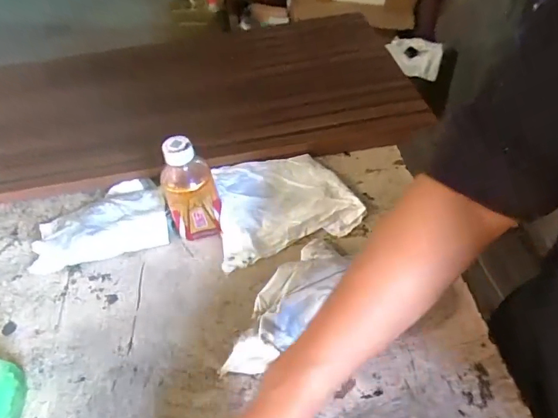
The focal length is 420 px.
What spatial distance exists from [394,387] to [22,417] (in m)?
0.36

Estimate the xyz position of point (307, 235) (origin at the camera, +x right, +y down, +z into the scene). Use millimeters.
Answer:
(35, 33, 518)

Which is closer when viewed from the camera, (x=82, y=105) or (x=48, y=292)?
(x=48, y=292)

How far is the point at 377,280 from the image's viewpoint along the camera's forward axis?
0.31 m

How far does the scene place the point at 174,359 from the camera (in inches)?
16.79

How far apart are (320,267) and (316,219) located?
3.64 inches

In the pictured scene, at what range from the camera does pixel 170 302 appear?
0.47 metres

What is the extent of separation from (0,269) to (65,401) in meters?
0.21

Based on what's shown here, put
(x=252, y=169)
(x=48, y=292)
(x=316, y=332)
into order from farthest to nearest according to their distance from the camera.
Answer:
(x=252, y=169) → (x=48, y=292) → (x=316, y=332)

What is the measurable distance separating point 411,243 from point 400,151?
34.9 cm

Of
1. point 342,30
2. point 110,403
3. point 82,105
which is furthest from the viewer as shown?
point 342,30

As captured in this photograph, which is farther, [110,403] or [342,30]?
[342,30]

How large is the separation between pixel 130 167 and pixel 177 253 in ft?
0.52

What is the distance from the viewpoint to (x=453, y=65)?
1.93 metres

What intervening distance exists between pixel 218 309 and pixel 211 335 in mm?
30

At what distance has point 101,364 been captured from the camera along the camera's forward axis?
42.9 cm

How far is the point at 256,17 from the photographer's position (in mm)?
2457

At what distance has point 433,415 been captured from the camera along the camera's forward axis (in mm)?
378

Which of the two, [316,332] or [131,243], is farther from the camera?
[131,243]

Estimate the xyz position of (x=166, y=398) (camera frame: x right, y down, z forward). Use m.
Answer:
(-0.107, 0.181, 0.401)

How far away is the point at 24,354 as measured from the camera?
0.44 meters

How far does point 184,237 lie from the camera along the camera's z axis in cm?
52.1

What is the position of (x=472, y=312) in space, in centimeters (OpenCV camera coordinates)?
(20.4, 10.9, 44.3)
